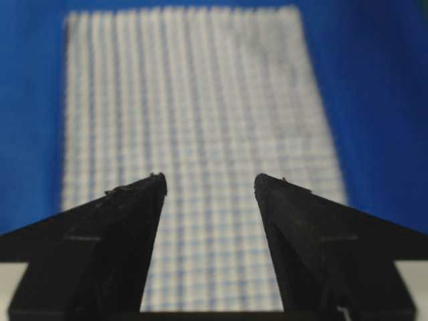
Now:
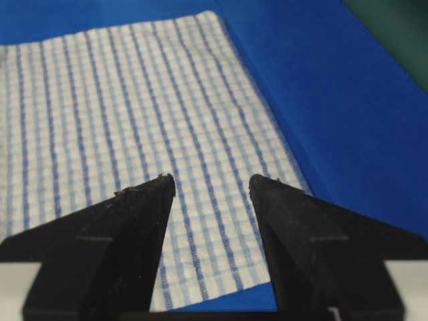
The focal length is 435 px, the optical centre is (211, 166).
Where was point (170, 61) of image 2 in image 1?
[243, 66]
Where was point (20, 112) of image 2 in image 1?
[89, 100]
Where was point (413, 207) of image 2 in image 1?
out of view
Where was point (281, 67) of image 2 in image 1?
[354, 95]
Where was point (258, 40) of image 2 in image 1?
[336, 56]
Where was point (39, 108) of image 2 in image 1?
[108, 99]
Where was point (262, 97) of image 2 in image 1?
[329, 129]
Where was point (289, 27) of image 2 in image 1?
[371, 45]
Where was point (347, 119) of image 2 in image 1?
[409, 170]
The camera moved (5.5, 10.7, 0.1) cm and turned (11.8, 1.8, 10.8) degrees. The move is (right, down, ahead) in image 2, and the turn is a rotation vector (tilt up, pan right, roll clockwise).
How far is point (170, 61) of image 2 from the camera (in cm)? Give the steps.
Same point in image 1: (243, 66)
Lens distortion: small
With the camera's turn undone = (243, 66) rotated by (-11.8, -1.8, -10.8) degrees = (218, 154)
Shift in y = 154 - 61 = 93 px
Pixels from centre = 154 - 166 = -12 px
Depth = (focal length * move down - pixels from centre * move ahead) / shift = (435 * 10.7 - (-12) * 0.1) / 93 = (4654.5 - (-1.2)) / 93 = 4655.7 / 93 = 50.1 cm
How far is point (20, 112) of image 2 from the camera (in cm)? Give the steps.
Same point in image 1: (89, 100)
Lens distortion: small
With the camera's turn undone = (89, 100) rotated by (-11.8, -1.8, -10.8) degrees = (73, 215)
Shift in y = 215 - 112 = 103 px
Pixels from centre = 215 - 166 = 49 px
Depth = (focal length * move down - pixels from centre * move ahead) / shift = (435 * 10.7 - 49 * 0.1) / 103 = (4654.5 - 4.9) / 103 = 4649.6 / 103 = 45.1 cm
